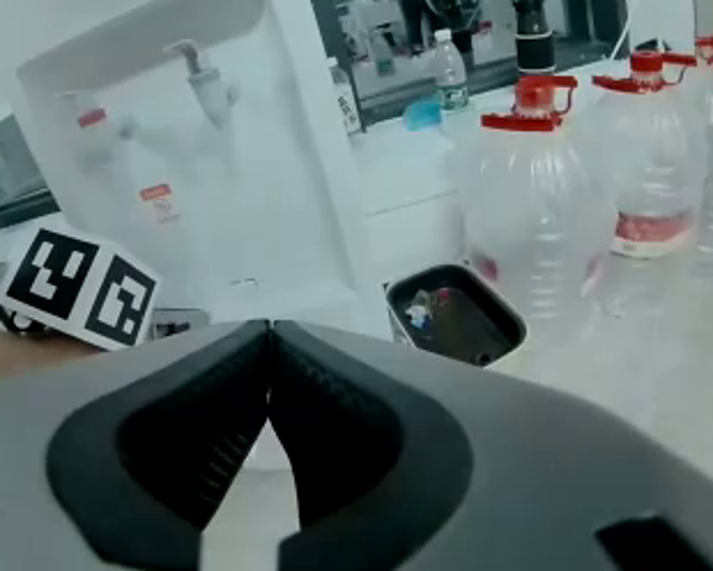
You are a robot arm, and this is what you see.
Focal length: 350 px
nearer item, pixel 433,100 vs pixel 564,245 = pixel 564,245
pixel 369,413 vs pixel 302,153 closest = pixel 369,413
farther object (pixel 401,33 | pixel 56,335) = pixel 401,33
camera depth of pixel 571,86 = 50 centimeters
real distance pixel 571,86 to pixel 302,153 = 51 centimeters
